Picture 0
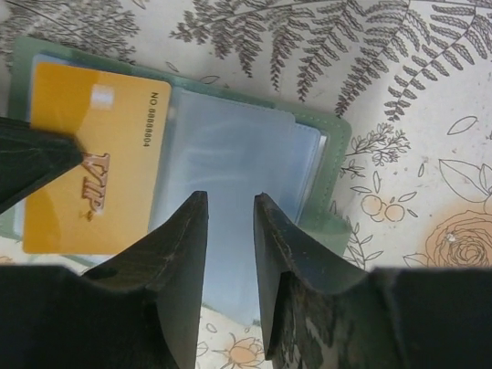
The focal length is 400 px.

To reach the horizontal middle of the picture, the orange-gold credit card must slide right.
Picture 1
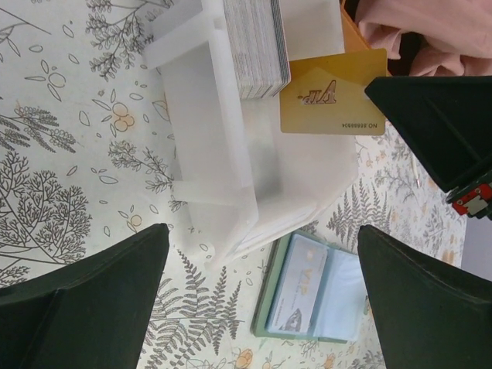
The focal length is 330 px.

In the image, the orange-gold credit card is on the right.
